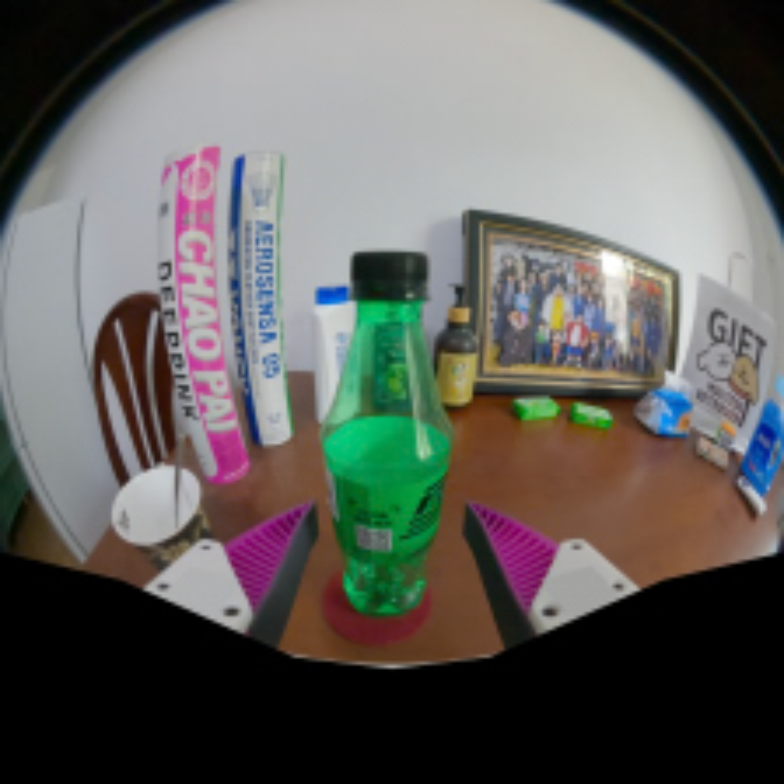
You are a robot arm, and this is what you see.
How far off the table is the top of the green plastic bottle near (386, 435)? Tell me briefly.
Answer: It reaches 247 mm.
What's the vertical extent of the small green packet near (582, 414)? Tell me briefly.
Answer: Its top is 24 mm up.
